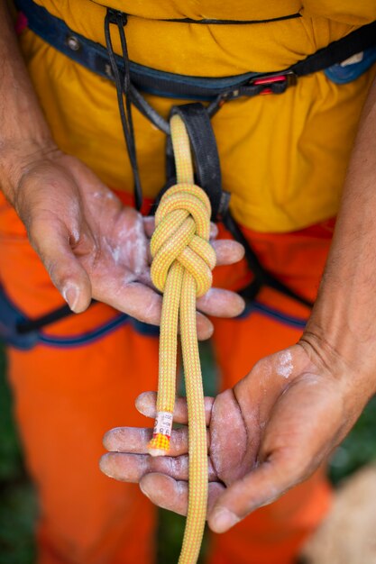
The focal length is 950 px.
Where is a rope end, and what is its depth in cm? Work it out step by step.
Location: (161, 434)
Opposite edges: (156, 455), (166, 411)
Apparent size = √((166 − 156)² + (455 − 411)²) = 45 px
Real size ≈ 2.9 cm
Depth = focal length × real size ÷ apparent size = 950 × 2.9 ÷ 45 = 61.2 cm
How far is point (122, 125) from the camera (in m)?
0.68
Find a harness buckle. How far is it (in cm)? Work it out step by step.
Location: (263, 85)
Opposite edges: (222, 96), (297, 76)
Apparent size = √((297 − 222)² + (96 − 76)²) = 78 px
Real size ≈ 5.3 cm
Depth = focal length × real size ÷ apparent size = 950 × 5.3 ÷ 78 = 64.6 cm
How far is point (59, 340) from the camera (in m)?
0.79
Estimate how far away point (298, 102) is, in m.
0.66
